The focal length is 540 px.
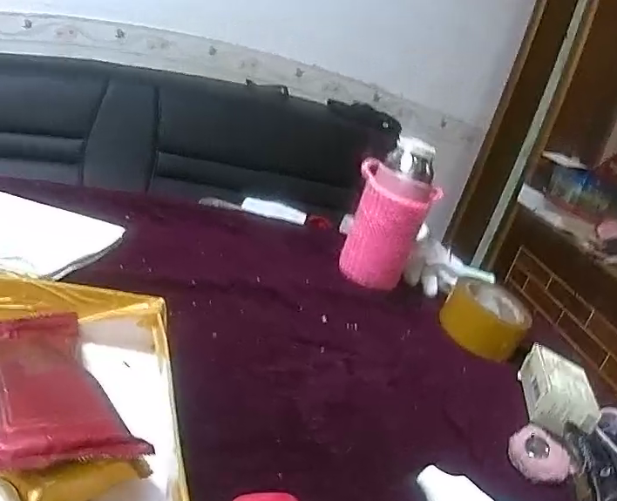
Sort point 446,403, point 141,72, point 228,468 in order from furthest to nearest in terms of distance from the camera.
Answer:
point 141,72 → point 446,403 → point 228,468

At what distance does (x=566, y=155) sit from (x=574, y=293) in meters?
0.383

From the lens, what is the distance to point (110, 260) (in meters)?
0.487

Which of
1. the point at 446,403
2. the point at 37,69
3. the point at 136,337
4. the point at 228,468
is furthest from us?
the point at 37,69

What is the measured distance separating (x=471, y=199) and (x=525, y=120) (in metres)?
0.350

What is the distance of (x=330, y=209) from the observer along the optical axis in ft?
5.468

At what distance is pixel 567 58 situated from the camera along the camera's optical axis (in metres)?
1.461

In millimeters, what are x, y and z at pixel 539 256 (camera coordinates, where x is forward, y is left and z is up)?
(1417, -648, 13)

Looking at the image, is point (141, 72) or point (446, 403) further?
point (141, 72)

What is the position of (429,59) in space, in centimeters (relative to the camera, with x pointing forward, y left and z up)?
(183.9, -43.6, 71.3)

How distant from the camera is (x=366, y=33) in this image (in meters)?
1.736

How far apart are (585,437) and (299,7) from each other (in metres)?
1.577

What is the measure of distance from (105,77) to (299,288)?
1114mm

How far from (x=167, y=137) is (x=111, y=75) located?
25.0 cm

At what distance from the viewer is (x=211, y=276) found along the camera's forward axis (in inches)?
20.38

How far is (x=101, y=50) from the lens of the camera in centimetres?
149.4

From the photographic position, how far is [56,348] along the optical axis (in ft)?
0.960

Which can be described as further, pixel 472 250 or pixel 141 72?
pixel 472 250

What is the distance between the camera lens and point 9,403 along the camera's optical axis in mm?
216

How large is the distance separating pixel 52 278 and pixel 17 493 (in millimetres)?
252

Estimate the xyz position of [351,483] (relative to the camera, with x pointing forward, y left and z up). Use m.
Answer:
(0.316, -0.029, -0.146)

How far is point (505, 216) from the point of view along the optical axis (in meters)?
1.614
